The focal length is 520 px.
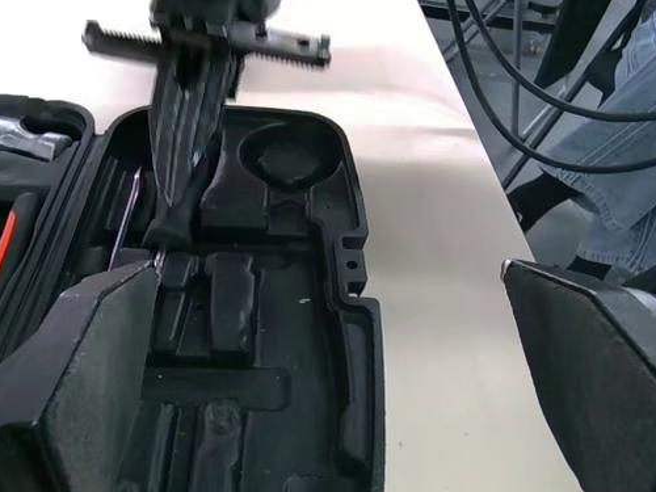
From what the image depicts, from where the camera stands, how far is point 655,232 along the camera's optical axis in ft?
3.091

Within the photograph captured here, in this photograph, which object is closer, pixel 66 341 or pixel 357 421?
pixel 66 341

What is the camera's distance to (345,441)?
0.189m

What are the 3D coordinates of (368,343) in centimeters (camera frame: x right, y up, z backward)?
(1.6, -4.0, -21.5)

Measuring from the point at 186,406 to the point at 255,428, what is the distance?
0.095ft

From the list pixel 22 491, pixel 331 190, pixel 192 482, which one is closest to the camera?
pixel 22 491

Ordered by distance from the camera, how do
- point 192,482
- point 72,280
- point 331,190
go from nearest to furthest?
point 192,482 < point 72,280 < point 331,190

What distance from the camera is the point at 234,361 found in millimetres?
217

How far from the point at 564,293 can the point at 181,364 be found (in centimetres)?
16.9

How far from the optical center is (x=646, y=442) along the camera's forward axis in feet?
0.220

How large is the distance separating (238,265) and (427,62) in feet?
0.923

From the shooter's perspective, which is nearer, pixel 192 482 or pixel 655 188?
pixel 192 482

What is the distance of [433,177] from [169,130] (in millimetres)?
169

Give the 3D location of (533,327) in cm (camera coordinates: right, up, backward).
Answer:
(3.7, -1.5, -9.6)

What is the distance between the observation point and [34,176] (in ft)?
0.857

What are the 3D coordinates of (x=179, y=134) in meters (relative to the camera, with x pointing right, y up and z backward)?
(-0.068, 0.051, -0.231)

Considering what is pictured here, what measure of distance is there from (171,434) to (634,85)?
39.36 inches

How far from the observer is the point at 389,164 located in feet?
1.087

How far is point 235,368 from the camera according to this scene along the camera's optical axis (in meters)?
0.219

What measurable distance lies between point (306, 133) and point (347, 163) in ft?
0.135

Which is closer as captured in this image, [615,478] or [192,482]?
[615,478]

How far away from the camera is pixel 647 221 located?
3.127 ft

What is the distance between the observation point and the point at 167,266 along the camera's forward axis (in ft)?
0.763
